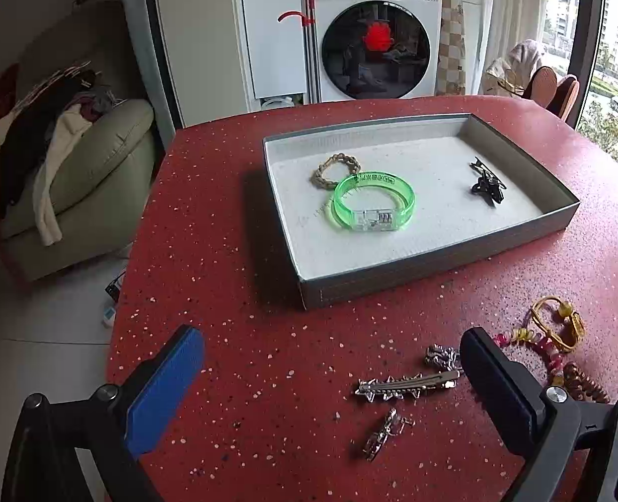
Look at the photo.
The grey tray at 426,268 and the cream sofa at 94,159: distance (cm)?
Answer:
about 88.1 cm
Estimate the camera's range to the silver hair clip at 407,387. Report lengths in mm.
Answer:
about 163 mm
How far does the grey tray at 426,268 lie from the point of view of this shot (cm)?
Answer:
about 21.1 cm
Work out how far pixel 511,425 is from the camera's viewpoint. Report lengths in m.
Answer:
about 0.062 m
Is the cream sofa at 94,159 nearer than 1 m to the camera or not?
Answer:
yes
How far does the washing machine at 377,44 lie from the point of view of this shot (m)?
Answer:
about 1.069 m
